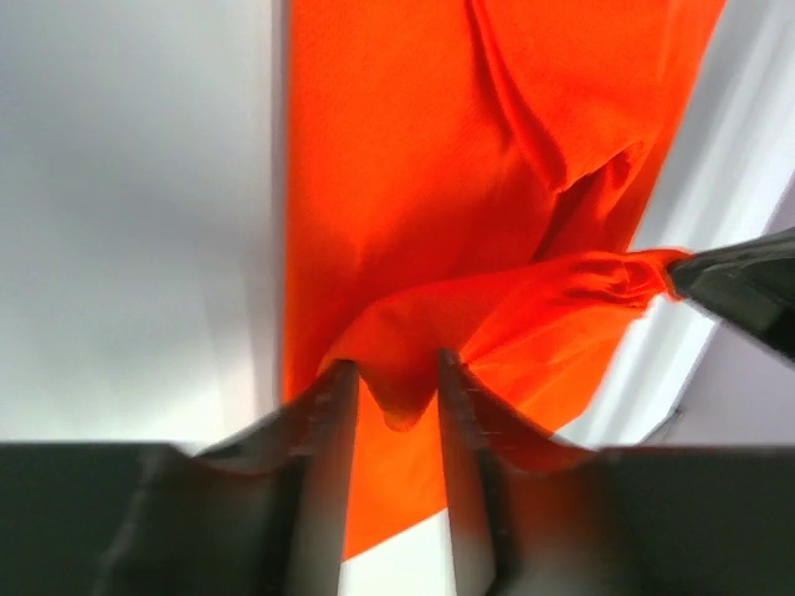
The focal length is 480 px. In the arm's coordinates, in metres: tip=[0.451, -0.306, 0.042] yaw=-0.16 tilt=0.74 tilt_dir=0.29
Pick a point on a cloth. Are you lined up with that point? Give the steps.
Cloth: pixel (478, 143)
Spot straight below the gripper: (393, 353)
Error right in the image ≈ 0.057 m
Error up in the image ≈ 0.050 m
Image right, in the arm's axes = (cos(yaw), sin(yaw)) = (cos(-0.16), sin(-0.16)) = (0.987, -0.159)
Image up, in the arm's axes = (-sin(yaw), cos(yaw)) = (0.159, 0.987)
Move = error right * image right + error up * image up = 0.057 * (0.987, -0.159) + 0.050 * (0.159, 0.987) = (0.064, 0.040) m
Target = tip + move = (0.451, -0.306) + (0.064, 0.040) = (0.515, -0.266) m
Length of the move = sqrt(0.064^2 + 0.040^2) = 0.075 m
Lined up (within 0.02 m)? 0.075 >= 0.02, so no
